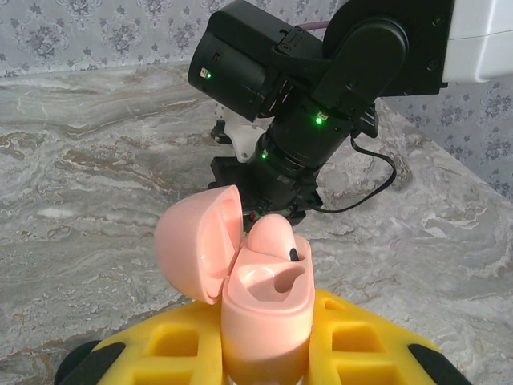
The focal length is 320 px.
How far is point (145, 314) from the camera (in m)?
0.291
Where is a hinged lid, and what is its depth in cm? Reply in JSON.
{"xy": [195, 252], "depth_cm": 6.3}
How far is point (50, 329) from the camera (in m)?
0.264
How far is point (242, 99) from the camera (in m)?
0.229
